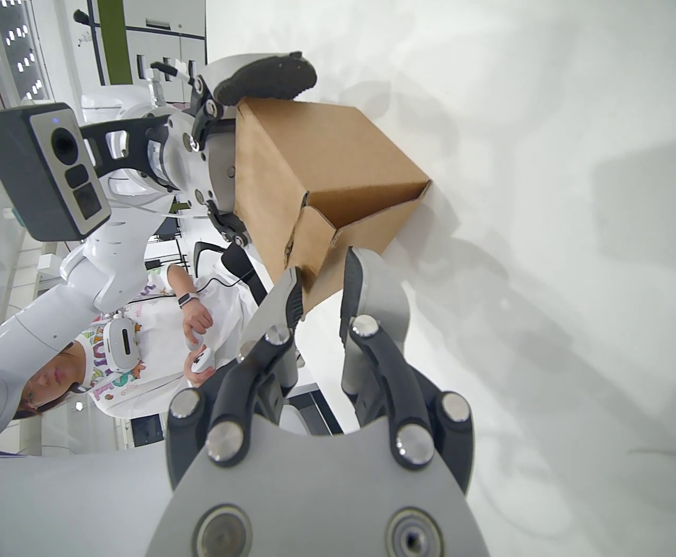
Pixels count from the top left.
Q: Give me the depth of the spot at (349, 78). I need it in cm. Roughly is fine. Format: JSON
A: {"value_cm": 17}
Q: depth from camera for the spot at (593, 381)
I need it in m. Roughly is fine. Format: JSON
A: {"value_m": 0.10}
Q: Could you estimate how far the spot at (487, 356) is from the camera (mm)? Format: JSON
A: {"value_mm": 135}
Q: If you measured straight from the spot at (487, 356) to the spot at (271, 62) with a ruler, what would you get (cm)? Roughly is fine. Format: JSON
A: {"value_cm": 19}
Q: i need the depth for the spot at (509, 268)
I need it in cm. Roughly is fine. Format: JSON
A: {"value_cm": 12}
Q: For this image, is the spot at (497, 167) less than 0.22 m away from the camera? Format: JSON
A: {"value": true}
